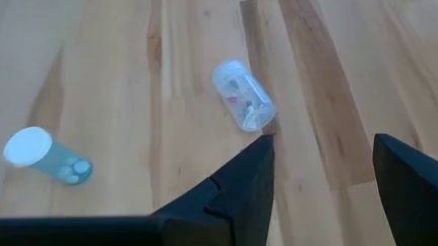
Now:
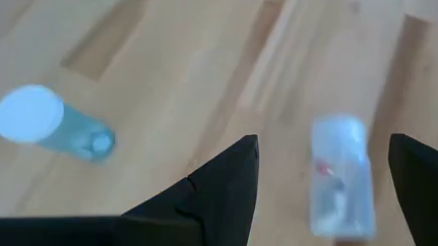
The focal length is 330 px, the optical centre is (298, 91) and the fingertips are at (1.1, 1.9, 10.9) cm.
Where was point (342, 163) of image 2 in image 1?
[244, 91]
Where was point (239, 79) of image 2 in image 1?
[155, 85]
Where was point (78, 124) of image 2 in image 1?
[63, 156]
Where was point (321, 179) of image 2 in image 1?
[236, 106]
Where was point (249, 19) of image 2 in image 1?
[142, 51]
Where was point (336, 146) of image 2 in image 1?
[232, 81]
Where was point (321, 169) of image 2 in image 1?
[233, 100]
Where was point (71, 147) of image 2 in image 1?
[62, 176]
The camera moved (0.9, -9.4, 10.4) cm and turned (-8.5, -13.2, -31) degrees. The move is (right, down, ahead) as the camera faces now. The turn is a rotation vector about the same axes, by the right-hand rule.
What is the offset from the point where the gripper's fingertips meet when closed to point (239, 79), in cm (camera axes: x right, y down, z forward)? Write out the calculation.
Match in image 1: (155, 85)
Lens distortion: small
With the camera's turn undone = (155, 85) rotated by (8.5, 13.2, 31) degrees = (267, -11)
Disparity in y = -11 - 79 = -90 px
Pixels from centre = -11 - 91 = -102 px
Depth = (focal length * move down - pixels from centre * move ahead) / disparity = (330 * (-9.4) - (-102) * 10.4) / (-90) = (-3102 - (-1060.8)) / (-90) = -2041.2 / (-90) = 22.7 cm
Right of the camera = (x - centre x) * depth / focal length = (239 - 298) * 22.7 / 330 = -4.1 cm
Down from the camera = (y - centre y) * depth / focal length = (79 - 91) * 22.7 / 330 = -0.8 cm
Offset = (right, down, depth) - fingertips = (-4.1, -0.8, 22.7) - (1.1, 1.9, 10.9) = (-5.2, -2.7, 11.8) cm
Would the fingertips close on that exact spot? no
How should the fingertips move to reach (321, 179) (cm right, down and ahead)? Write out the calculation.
Match in image 1: (236, 106)
Lens distortion: small
With the camera's turn undone = (236, 106) rotated by (8.5, 13.2, 31) degrees = (323, 45)
Disparity in y = 45 - 179 = -134 px
Pixels from centre = 45 - 91 = -46 px
Depth = (focal length * move down - pixels from centre * move ahead) / disparity = (330 * (-9.4) - (-46) * 10.4) / (-134) = (-3102 - (-478.4)) / (-134) = -2623.6 / (-134) = 19.6 cm
Right of the camera = (x - centre x) * depth / focal length = (321 - 298) * 19.6 / 330 = 1.4 cm
Down from the camera = (y - centre y) * depth / focal length = (179 - 91) * 19.6 / 330 = 5.2 cm
Offset = (right, down, depth) - fingertips = (1.4, 5.2, 19.6) - (1.1, 1.9, 10.9) = (0.3, 3.3, 8.7) cm
Would the fingertips close on that exact spot? no
